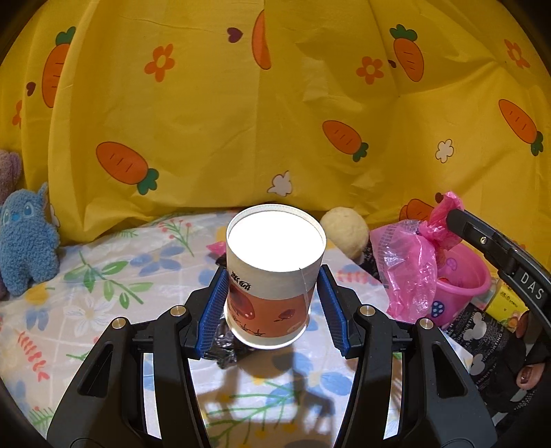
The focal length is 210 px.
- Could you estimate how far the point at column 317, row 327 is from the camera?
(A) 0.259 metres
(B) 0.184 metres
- A
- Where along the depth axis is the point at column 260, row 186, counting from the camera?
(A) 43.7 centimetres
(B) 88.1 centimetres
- A
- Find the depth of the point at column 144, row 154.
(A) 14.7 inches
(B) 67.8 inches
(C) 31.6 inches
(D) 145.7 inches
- A
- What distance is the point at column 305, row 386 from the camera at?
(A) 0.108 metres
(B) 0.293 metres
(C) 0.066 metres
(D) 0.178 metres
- D
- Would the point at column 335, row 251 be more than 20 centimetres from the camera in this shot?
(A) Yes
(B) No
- A
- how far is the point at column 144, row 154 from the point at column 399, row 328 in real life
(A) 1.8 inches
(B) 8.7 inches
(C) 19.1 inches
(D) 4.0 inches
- C
